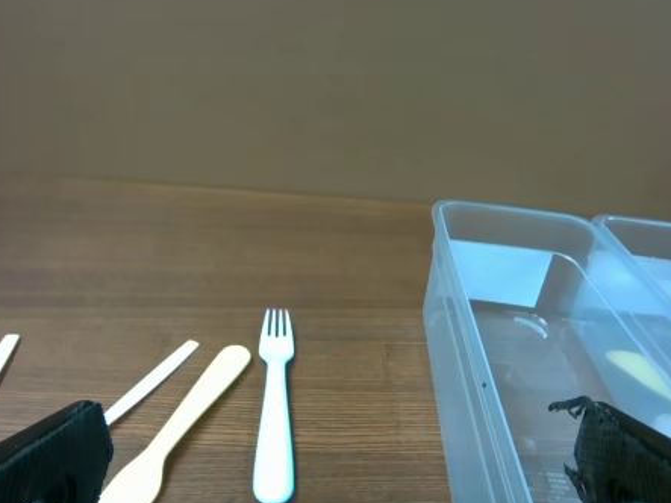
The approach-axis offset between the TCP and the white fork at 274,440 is 142 mm.
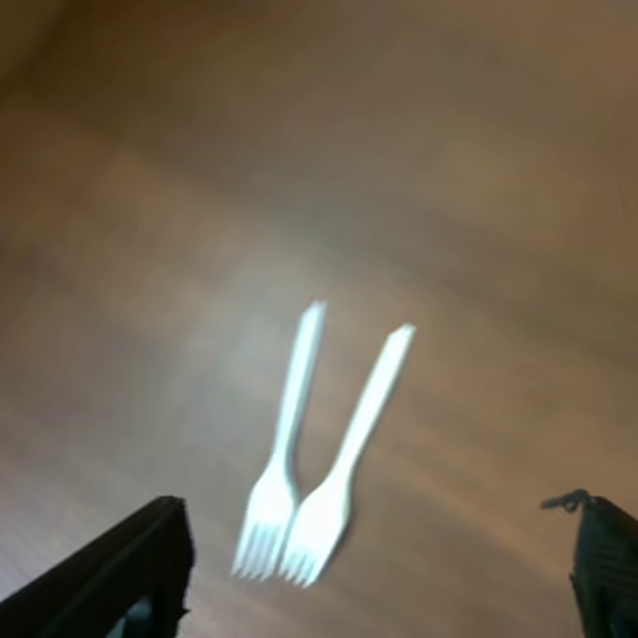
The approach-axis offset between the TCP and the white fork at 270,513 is 195 mm.
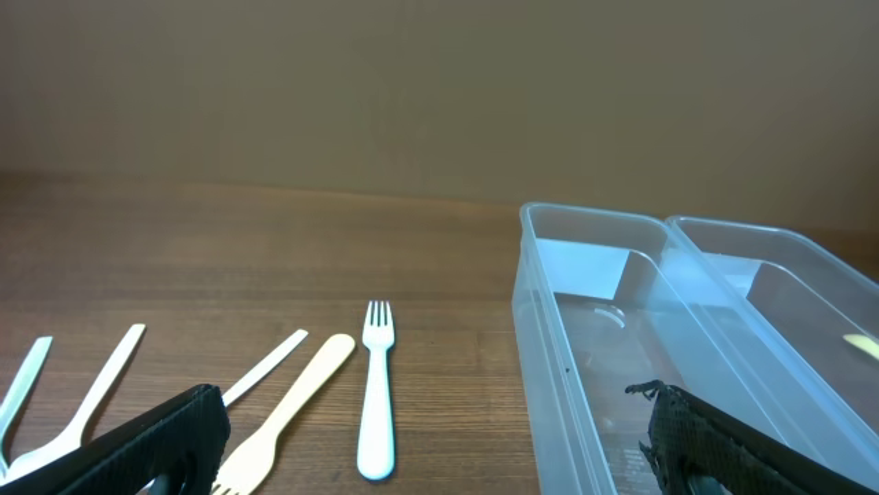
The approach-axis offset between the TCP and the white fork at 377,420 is 142 mm.
